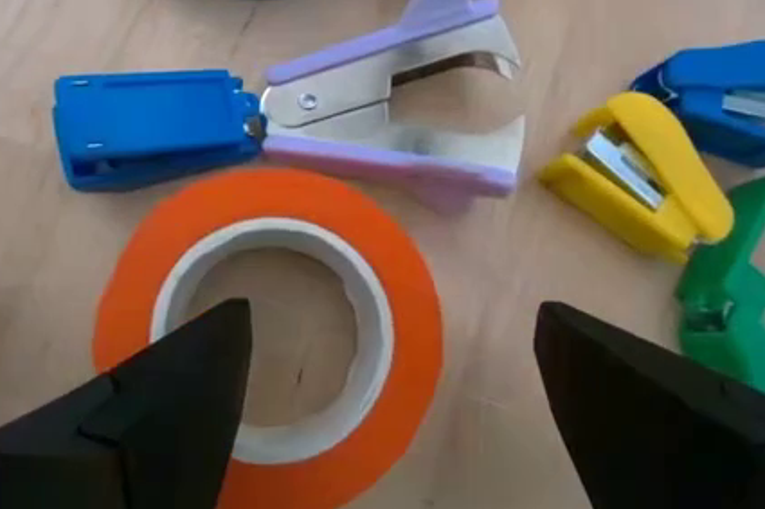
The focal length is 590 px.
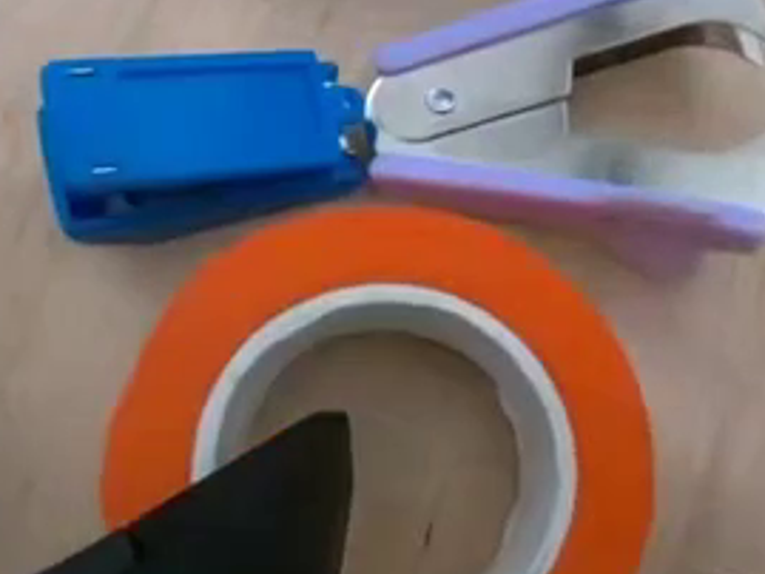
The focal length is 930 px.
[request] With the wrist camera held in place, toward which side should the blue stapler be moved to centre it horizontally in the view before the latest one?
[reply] right
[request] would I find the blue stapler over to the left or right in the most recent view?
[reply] left
